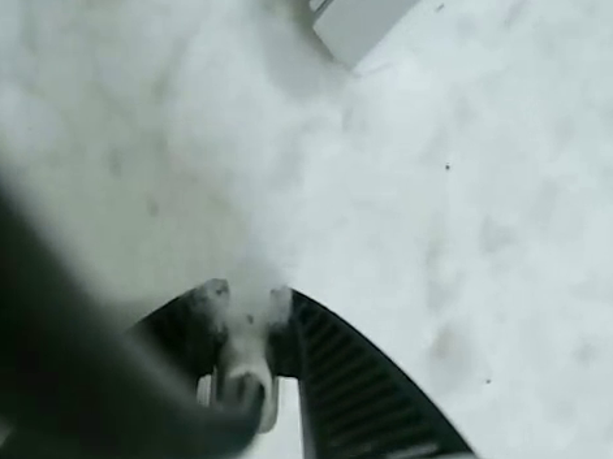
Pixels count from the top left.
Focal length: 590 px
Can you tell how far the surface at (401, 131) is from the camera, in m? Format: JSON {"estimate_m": 0.175}
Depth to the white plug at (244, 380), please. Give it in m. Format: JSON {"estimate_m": 0.117}
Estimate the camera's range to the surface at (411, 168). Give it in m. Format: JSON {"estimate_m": 0.174}
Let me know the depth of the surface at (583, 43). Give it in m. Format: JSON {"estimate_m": 0.182}
